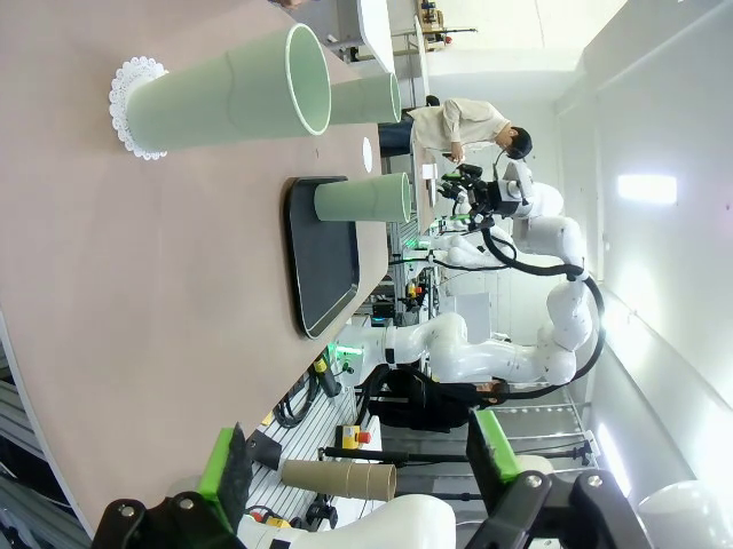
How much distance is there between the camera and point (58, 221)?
0.758ft

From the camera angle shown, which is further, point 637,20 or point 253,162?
point 637,20

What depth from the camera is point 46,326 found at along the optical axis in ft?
0.73

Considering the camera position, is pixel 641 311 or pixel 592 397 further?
pixel 592 397

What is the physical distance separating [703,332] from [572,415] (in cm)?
242.3

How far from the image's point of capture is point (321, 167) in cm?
70.4

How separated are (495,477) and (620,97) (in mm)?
3941

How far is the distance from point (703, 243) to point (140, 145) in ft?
9.49

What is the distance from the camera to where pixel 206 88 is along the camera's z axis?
0.854 ft

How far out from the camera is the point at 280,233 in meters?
0.57

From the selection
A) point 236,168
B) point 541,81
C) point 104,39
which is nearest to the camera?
point 104,39

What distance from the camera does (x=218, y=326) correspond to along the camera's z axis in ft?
1.41

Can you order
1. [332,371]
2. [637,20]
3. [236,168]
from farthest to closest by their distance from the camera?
[637,20]
[332,371]
[236,168]

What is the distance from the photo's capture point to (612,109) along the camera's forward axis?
3107 mm

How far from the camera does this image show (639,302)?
2.90 m

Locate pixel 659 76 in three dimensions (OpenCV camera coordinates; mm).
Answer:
(2157, -1513, 2251)

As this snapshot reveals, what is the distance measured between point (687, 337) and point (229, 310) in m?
2.91

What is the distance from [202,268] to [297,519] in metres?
0.80

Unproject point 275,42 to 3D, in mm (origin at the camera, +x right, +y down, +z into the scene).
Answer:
(-62, -160, 242)

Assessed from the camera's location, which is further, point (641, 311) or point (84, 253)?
point (641, 311)

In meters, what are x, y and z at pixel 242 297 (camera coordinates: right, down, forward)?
(-0.149, 0.021, 0.478)

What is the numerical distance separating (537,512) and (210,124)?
30.3 cm

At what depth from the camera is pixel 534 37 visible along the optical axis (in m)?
3.43
